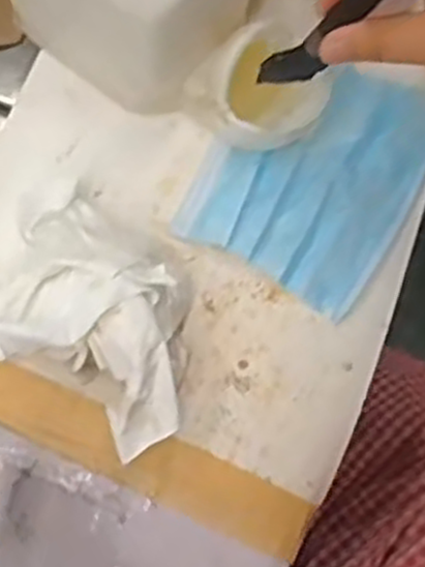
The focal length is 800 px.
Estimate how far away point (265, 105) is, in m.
0.442
